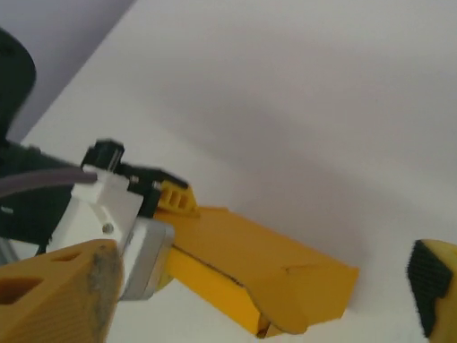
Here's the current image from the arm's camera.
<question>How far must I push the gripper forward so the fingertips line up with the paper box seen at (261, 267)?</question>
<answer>83 millimetres</answer>
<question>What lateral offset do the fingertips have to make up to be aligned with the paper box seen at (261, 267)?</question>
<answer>left by 2 millimetres</answer>
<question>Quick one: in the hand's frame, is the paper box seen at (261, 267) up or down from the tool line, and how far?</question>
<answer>down by 95 millimetres</answer>
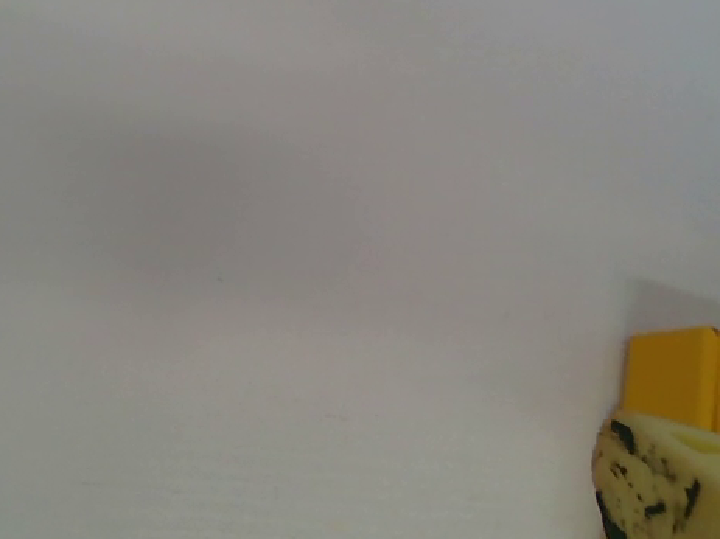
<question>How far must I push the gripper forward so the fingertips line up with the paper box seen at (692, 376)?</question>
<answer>104 millimetres</answer>
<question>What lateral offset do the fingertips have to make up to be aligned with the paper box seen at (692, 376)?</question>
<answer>right by 145 millimetres</answer>
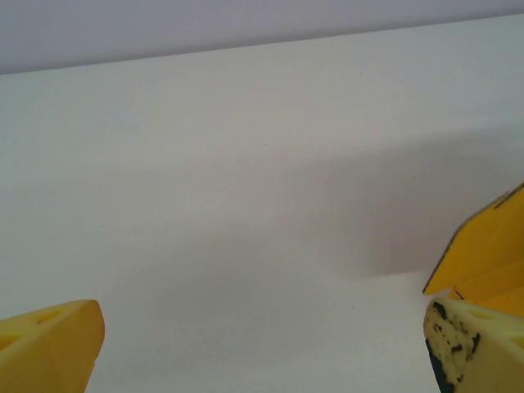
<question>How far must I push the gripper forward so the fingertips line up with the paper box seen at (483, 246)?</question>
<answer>119 millimetres</answer>
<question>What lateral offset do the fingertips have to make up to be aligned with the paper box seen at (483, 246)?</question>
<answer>right by 153 millimetres</answer>
